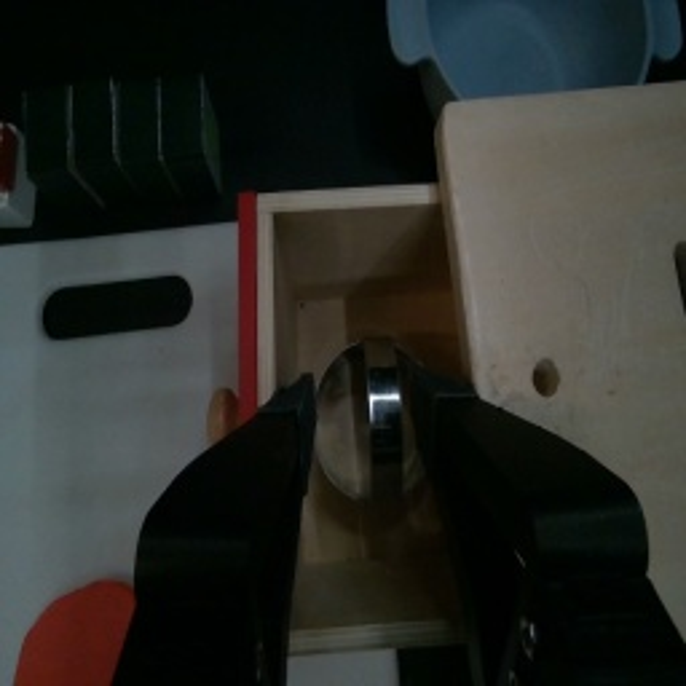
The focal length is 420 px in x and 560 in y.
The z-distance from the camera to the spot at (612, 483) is 7.5 cm.
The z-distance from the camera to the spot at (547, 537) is 7.1 cm.
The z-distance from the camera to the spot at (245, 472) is 8.5 cm.
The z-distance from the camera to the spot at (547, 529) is 7.1 cm.
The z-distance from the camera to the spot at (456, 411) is 10.8 cm.
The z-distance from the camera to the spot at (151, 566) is 7.0 cm.
